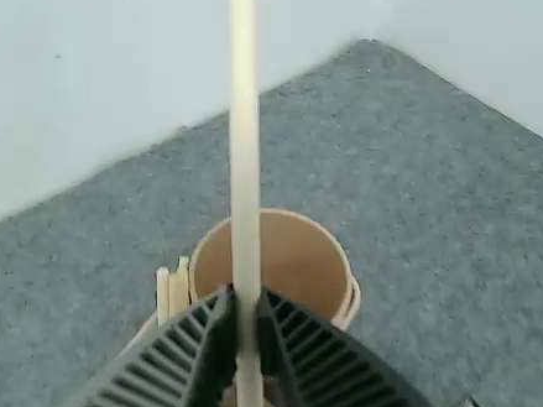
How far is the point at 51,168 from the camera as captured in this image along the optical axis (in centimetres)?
50.2

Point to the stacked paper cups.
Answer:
[298, 262]

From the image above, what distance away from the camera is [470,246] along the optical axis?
50.6cm

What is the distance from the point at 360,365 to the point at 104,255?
404 mm

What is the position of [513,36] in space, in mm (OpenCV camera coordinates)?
(259, -178, 592)

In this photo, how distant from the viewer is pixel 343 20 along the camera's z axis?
0.67 meters

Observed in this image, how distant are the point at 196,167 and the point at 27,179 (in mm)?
150

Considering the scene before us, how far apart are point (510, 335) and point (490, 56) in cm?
32.8

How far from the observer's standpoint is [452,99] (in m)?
0.67

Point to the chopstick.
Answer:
[243, 89]

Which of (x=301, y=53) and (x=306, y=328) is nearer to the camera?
(x=306, y=328)

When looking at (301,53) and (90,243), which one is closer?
(90,243)

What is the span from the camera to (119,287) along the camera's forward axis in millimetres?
448

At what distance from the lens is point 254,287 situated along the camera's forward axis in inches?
5.05

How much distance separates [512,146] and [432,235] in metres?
0.18

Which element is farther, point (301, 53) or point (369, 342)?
point (301, 53)

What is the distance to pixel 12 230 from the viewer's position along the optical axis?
47.9cm

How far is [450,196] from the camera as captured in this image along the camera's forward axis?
0.55m

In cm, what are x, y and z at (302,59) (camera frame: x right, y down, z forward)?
(3.6, -16.9, 65.7)
